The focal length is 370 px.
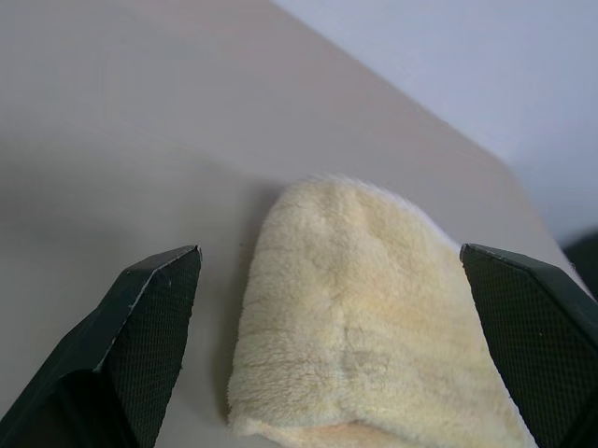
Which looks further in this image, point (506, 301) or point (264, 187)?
point (264, 187)

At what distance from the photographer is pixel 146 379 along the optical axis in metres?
0.07

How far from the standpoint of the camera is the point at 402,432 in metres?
0.15

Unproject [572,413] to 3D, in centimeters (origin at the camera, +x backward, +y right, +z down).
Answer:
(-6.2, 4.7, 3.2)

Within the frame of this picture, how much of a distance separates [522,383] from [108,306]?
0.08 metres

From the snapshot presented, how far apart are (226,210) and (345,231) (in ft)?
0.20

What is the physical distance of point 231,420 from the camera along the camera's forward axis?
0.13 meters

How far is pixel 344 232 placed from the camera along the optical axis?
16.9cm

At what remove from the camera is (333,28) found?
0.46 meters

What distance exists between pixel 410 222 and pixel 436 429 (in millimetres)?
94

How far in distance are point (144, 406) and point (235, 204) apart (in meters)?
0.13

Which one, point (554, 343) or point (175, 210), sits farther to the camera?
point (175, 210)

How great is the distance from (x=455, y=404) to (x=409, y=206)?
0.317 feet

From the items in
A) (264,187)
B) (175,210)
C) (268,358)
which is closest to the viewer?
(268,358)

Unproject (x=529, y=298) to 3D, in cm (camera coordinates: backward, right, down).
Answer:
(-7.3, 4.6, 1.5)

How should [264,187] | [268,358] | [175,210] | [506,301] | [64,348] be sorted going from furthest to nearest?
[264,187]
[175,210]
[268,358]
[506,301]
[64,348]

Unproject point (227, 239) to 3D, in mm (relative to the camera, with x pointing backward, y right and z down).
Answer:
(-176, -34, 7)

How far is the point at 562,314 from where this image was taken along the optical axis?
6.4 centimetres

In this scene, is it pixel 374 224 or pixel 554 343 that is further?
pixel 374 224

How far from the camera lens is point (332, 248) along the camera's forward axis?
6.45 inches

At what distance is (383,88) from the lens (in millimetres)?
505

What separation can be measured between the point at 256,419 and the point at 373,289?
0.07 metres

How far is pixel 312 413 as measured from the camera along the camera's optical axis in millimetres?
125
